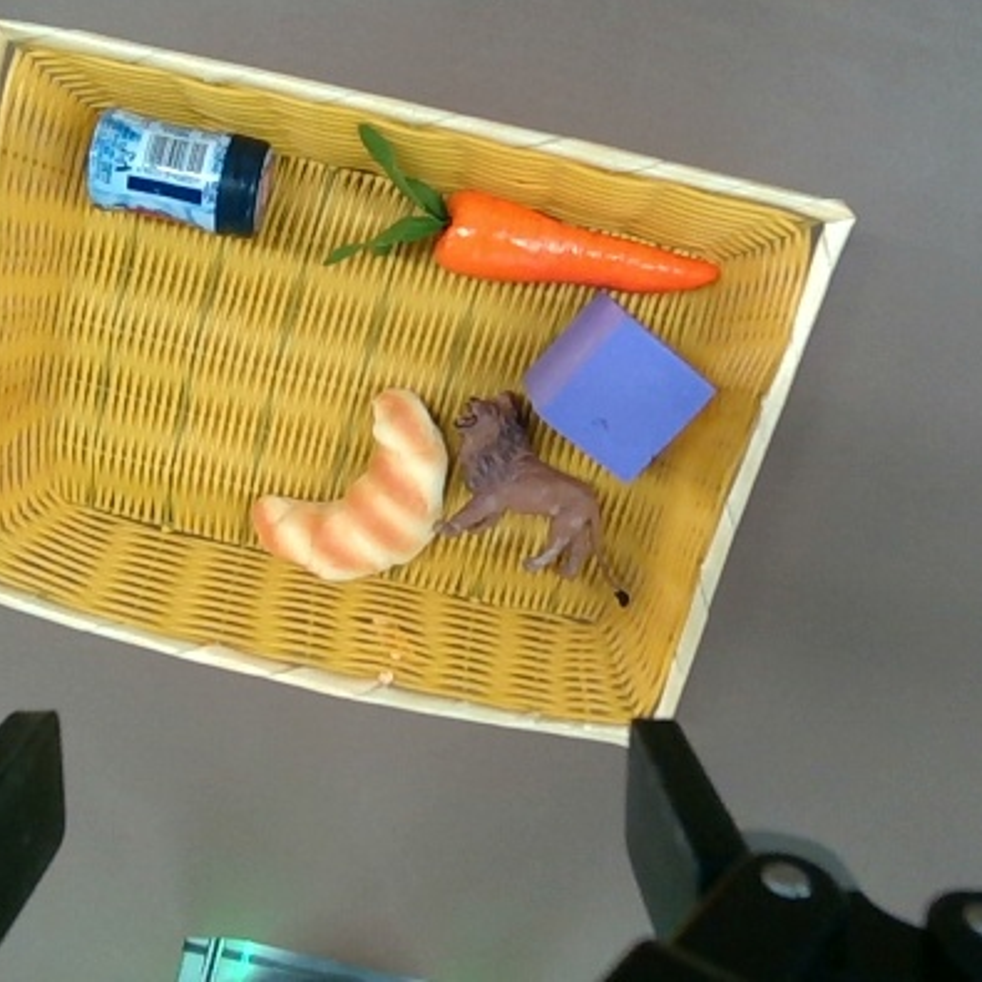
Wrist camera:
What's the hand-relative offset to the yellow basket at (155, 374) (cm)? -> 12.7 to the left, then 2.7 up, then 35.9 forward
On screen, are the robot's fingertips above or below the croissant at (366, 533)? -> below
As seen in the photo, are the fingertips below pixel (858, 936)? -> no
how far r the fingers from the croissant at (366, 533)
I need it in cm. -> 33.7
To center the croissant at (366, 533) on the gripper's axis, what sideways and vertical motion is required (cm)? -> 1.3 to the left, then 5.4 down
